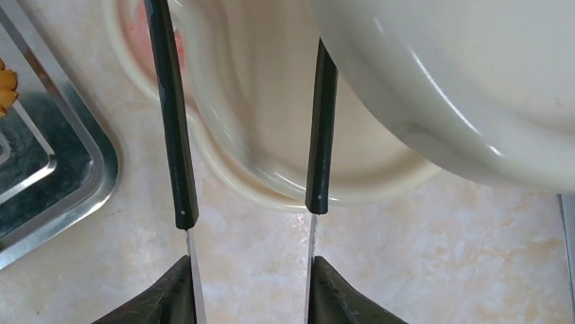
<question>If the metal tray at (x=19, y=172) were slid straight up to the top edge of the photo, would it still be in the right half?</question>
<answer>no</answer>
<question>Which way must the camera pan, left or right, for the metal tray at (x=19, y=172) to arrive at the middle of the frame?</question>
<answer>left</answer>
